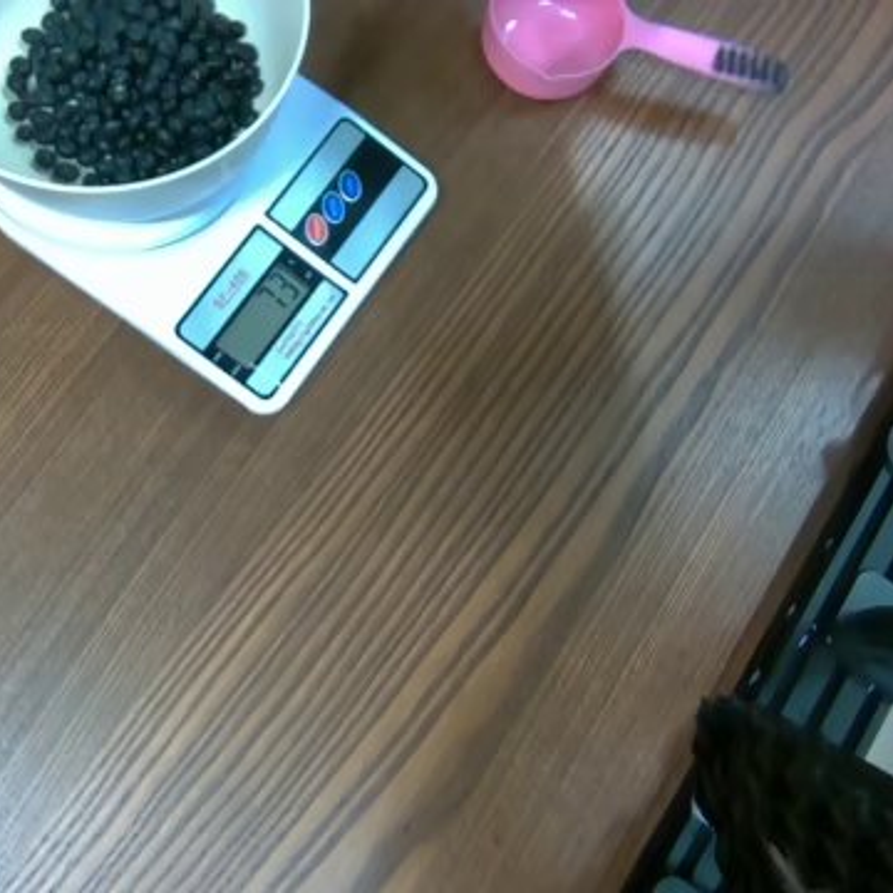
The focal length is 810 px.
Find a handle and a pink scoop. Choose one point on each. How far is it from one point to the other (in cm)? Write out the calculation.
Handle: at (723, 60), depth ≈ 42.2 cm
Pink scoop: at (551, 38), depth ≈ 41.8 cm
Gap across the image ≈ 9.2 cm
Depth gap = 42.2 - 41.8 = 0.4 cm
Straight-line distance = √(gap across the image² + depth gap²) = √(9.2² + 0.4²) = 9.2 cm
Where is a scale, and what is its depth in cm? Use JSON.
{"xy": [244, 276], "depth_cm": 38.0}
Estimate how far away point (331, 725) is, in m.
0.371
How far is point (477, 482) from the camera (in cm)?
39.7
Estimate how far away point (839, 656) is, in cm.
38.2
